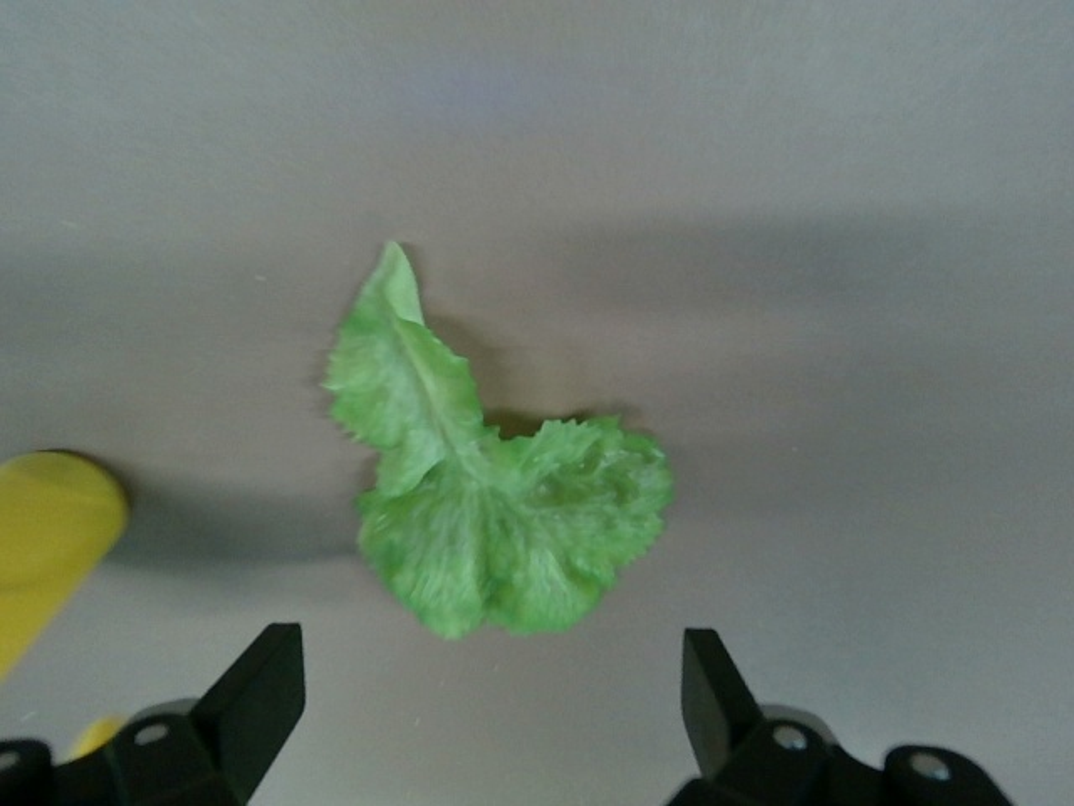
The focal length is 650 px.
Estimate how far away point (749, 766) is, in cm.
9.7
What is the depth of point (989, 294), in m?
0.252
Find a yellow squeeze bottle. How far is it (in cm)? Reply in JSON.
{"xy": [41, 539], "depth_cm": 20.7}
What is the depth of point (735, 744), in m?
0.111
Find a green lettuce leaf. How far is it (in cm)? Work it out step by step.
Pixel: (489, 502)
Edge pixels: (326, 369), (609, 587)
Apparent span = √((609 - 326)² + (587 - 369)²) = 357 px
Actual span ≈ 14.9 cm
Depth = focal length × actual span / apparent span = 650 × 14.9 / 357 = 27.1 cm
